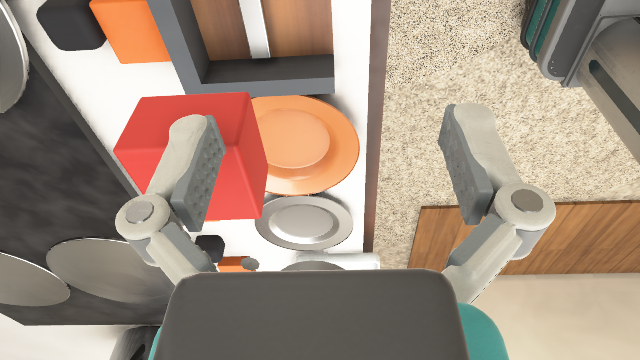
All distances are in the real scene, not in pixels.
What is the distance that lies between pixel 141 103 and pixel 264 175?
2.51 inches

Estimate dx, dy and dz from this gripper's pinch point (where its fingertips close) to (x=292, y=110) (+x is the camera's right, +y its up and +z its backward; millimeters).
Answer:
(-29, 49, -235)

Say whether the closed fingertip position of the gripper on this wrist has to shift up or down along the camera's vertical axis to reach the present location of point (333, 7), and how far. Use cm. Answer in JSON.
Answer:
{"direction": "up", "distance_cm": 11.5}

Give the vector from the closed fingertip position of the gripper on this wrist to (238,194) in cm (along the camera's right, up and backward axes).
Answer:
(-3.9, -2.3, -4.4)

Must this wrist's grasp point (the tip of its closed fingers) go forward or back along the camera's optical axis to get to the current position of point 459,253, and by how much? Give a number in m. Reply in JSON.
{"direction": "back", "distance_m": 0.040}

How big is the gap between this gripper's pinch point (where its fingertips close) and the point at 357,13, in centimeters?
20.4

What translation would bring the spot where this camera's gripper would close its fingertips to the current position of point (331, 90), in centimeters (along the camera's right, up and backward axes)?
(0.6, 5.5, -18.0)

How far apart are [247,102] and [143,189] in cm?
5.9

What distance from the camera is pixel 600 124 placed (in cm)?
157.0

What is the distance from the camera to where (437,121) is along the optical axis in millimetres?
1571

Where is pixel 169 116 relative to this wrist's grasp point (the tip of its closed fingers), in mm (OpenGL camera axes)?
(-65, 9, -35)

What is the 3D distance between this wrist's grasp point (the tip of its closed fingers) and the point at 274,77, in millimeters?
192

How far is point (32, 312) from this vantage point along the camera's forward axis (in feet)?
2.422

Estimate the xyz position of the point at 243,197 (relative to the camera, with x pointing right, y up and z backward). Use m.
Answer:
(-0.034, -0.008, -0.164)

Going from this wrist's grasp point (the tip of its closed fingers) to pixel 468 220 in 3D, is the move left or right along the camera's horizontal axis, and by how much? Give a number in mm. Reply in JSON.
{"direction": "right", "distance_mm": 36}

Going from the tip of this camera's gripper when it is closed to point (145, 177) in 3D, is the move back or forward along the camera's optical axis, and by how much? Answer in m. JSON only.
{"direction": "forward", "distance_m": 0.036}

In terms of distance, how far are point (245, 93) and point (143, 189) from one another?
0.061 m

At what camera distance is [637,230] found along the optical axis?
213.2 centimetres

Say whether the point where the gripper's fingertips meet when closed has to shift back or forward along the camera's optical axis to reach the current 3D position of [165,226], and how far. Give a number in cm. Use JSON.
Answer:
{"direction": "back", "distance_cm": 3.0}

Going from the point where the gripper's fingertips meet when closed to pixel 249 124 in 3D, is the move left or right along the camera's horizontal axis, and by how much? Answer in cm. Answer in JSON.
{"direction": "left", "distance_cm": 3.3}
